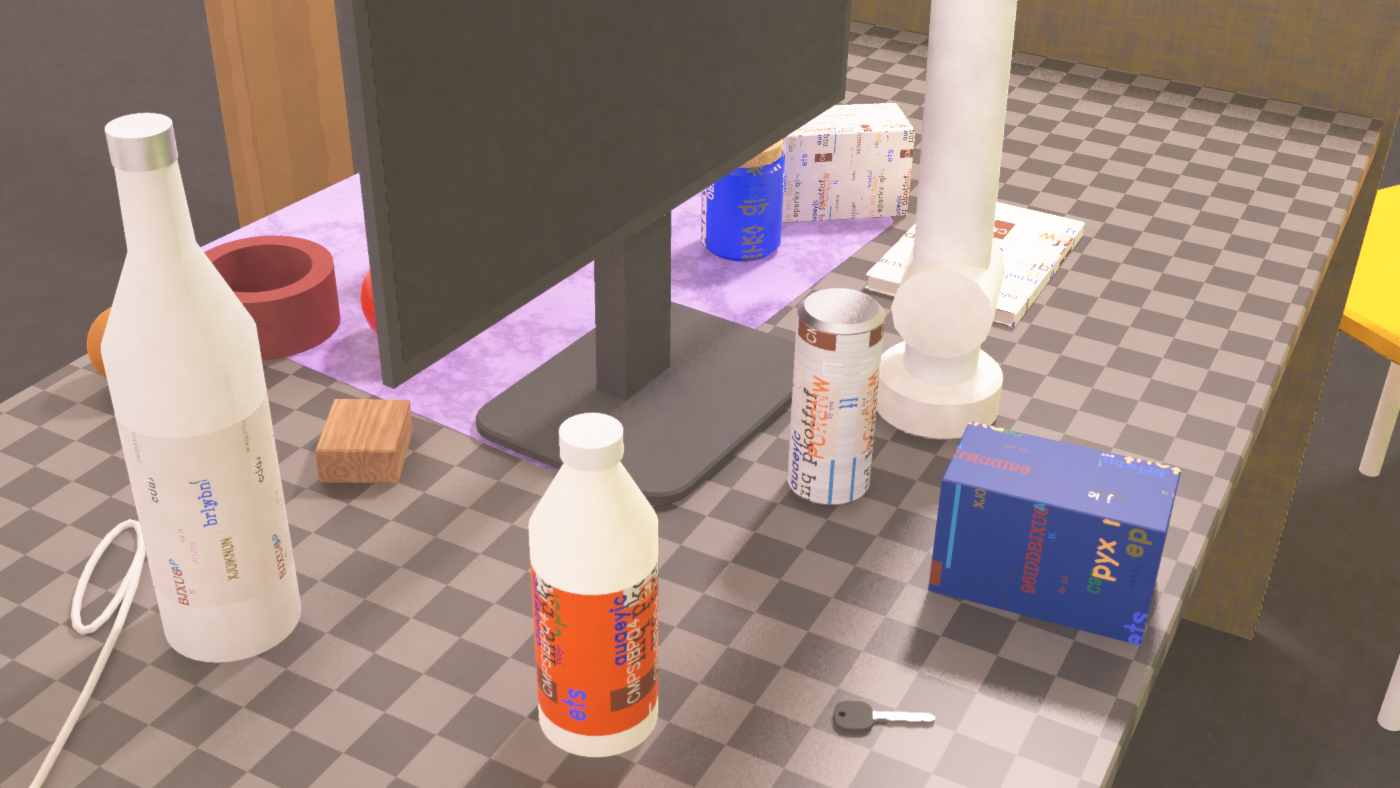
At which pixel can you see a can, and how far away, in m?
(834,395), 0.926 m

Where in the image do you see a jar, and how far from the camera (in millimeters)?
(745, 209), 1225 millimeters

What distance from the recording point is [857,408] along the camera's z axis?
3.065ft

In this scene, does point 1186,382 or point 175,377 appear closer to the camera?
point 175,377

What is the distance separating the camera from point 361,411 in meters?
1.013

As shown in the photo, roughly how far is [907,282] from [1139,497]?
0.220m

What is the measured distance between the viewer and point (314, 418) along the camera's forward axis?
1.052 meters

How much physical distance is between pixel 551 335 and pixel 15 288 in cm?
181.5

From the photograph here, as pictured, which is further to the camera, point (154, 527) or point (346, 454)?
point (346, 454)

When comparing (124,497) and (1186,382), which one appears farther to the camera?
(1186,382)

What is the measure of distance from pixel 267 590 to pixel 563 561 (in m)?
0.208

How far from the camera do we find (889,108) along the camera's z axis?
1.329 metres

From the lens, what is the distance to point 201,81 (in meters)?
3.438

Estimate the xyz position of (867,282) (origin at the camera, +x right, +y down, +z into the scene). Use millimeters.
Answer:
(135, -90, 1231)

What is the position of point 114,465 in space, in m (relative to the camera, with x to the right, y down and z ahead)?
(-0.384, 0.047, 1.001)

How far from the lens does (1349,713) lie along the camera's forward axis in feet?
5.915

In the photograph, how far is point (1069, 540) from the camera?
851mm

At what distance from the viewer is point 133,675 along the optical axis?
32.90 inches
